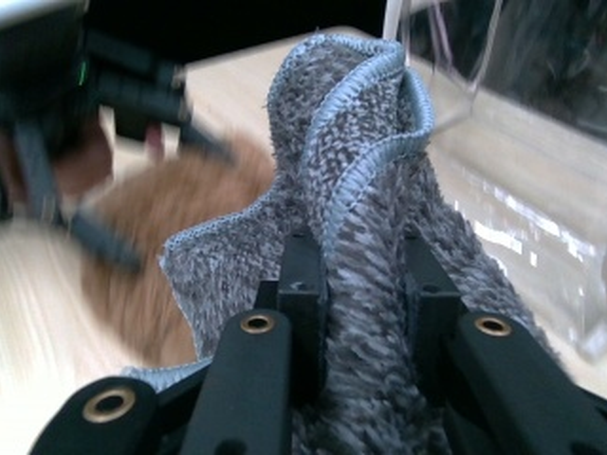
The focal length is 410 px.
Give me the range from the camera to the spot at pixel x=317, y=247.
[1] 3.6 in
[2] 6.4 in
[1]
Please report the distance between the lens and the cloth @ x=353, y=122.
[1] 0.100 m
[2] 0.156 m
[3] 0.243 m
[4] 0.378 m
[1]
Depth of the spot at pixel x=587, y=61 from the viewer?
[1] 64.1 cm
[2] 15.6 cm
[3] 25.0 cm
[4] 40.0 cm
[4]
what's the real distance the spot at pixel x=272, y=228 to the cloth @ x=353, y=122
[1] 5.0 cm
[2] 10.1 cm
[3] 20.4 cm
[1]
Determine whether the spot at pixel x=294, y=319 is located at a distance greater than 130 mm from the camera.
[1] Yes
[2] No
[2]
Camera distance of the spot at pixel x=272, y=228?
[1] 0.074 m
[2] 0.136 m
[2]
